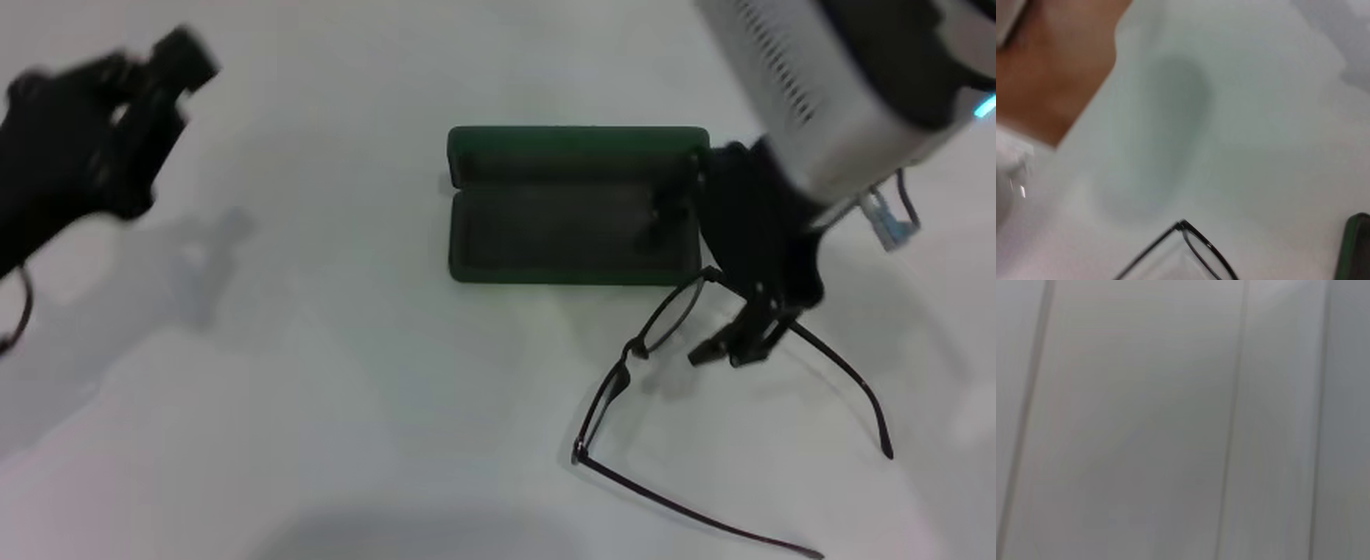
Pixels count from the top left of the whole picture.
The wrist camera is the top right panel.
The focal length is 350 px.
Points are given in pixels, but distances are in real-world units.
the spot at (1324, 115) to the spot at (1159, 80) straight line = 0.154 m.
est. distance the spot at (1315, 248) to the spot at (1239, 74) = 0.164 m.
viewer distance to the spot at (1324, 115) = 0.327 m.
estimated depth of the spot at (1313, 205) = 0.296 m.
